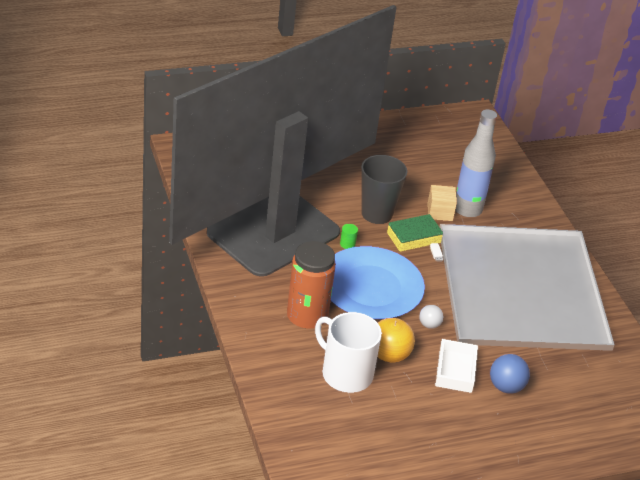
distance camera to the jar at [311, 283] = 2.27 meters
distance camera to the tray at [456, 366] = 2.31 meters
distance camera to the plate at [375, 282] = 2.45 meters
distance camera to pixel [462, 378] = 2.29 meters
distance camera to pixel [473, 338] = 2.35 meters
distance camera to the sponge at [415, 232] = 2.53 meters
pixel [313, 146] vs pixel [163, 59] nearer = Pixel [313, 146]
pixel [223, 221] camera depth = 2.53 meters
